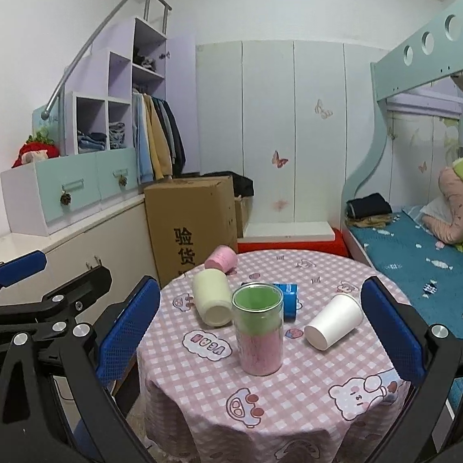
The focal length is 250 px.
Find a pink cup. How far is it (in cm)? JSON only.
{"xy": [220, 259], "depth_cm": 61.7}
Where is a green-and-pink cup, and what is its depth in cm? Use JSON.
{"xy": [257, 333], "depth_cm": 29.6}
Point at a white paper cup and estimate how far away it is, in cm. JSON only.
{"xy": [334, 321], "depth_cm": 35.9}
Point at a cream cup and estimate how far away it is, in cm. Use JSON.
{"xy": [212, 297], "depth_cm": 42.8}
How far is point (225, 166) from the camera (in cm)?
193.7
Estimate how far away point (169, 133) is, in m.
1.625
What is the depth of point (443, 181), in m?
1.396
